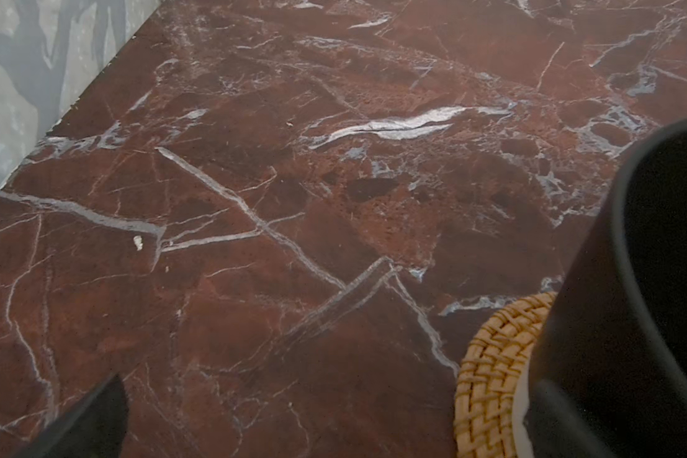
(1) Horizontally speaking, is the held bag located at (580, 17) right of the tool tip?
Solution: The camera can't see the held bag from here.
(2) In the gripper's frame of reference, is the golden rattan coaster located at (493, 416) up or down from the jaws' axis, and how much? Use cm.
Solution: Down by 4.9 centimeters.
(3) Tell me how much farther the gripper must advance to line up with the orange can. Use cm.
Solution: I can't tell, because I don't see any orange can.
